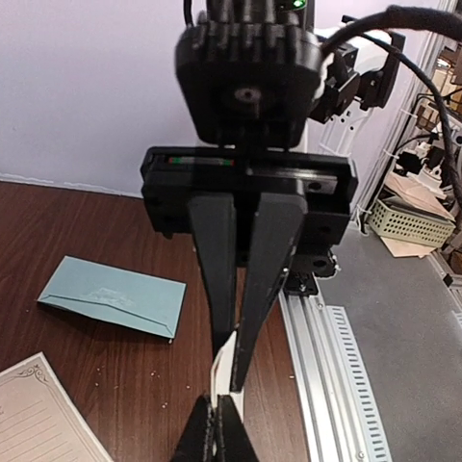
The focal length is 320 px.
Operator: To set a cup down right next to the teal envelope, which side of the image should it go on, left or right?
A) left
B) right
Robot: A) left
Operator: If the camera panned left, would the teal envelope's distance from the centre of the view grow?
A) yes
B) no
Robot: B) no
